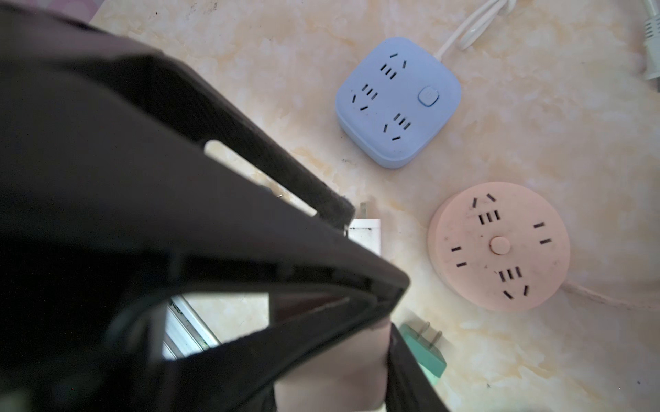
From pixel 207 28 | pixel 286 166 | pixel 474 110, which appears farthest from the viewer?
pixel 207 28

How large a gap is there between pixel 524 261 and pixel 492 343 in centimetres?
7.9

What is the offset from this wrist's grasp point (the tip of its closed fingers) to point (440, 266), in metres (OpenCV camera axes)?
(0.098, -0.002, 0.107)

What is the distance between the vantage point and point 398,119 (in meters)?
0.216

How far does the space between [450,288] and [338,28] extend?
0.291 m

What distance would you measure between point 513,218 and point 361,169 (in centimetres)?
13.9

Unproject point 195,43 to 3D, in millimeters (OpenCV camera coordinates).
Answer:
(-175, -202, 304)

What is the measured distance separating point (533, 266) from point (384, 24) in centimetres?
26.8

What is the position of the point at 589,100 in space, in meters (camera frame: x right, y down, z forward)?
(0.245, -0.094, 0.215)

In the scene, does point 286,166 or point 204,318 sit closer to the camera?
point 286,166

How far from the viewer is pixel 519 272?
18.7 centimetres

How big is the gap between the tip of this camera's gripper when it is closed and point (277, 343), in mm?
47

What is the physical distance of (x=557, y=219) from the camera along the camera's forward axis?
186 millimetres

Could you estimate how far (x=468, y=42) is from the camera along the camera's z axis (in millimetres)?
240

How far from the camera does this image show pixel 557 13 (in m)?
0.227

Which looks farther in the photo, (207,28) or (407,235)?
(207,28)

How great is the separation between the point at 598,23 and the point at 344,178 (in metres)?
0.277

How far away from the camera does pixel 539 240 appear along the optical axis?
18.7 centimetres

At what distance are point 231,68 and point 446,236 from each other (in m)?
0.304

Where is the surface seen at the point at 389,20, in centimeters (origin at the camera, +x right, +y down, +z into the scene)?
(6.9, -19.5, 25.9)

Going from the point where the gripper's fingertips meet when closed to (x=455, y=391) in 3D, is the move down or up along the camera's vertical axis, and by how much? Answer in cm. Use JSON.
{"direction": "down", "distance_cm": 10.8}

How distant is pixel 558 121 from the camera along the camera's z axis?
0.219 meters

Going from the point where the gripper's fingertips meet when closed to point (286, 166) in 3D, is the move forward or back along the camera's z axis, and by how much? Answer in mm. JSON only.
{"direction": "back", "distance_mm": 29}

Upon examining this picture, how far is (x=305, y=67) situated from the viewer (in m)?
0.272

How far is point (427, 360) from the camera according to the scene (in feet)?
0.643

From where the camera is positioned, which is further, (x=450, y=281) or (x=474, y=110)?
(x=474, y=110)

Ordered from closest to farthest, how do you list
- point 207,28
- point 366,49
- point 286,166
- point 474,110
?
point 286,166
point 474,110
point 366,49
point 207,28
